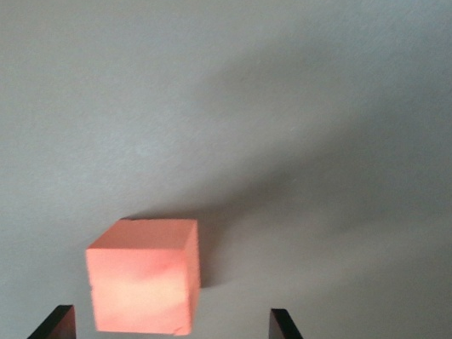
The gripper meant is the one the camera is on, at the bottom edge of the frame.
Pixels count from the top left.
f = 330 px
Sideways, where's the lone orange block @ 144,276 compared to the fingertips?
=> left: 20 millimetres
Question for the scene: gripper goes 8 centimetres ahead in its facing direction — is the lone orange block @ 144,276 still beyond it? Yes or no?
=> no
